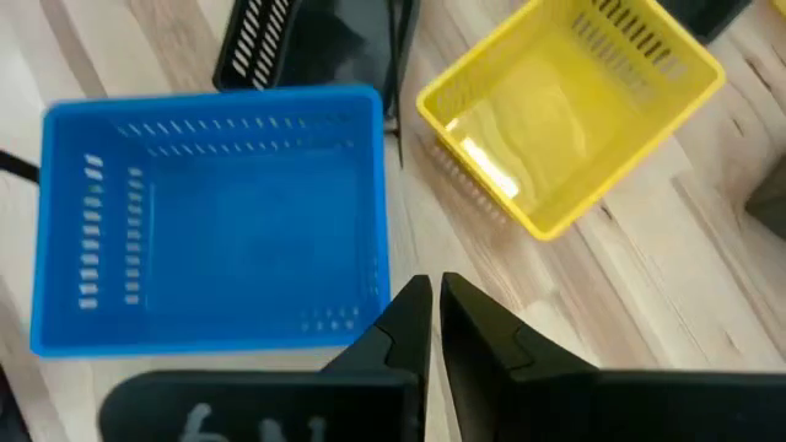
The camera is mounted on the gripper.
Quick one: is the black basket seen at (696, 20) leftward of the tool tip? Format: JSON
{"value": false}
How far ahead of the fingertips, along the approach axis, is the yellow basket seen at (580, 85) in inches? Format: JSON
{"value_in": 8.4}
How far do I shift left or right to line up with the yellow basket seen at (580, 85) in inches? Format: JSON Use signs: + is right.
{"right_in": 4.9}
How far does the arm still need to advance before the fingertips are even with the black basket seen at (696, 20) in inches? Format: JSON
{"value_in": 8.9}
